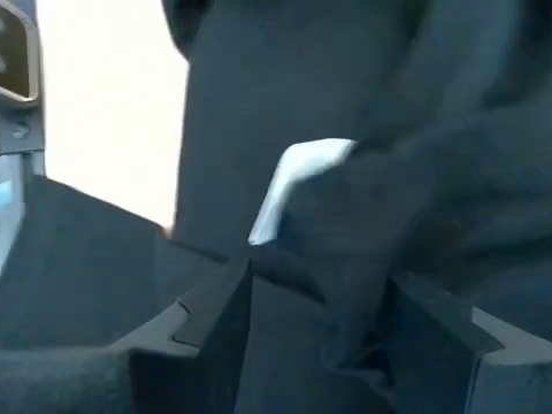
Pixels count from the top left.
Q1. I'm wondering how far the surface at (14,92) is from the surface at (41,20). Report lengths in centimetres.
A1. 5.2

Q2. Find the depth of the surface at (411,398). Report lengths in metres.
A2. 0.081

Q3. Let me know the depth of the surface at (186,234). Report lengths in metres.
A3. 0.166

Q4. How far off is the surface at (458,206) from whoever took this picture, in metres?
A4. 0.111

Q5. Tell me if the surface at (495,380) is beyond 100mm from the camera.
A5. No.

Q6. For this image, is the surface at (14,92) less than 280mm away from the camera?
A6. Yes.

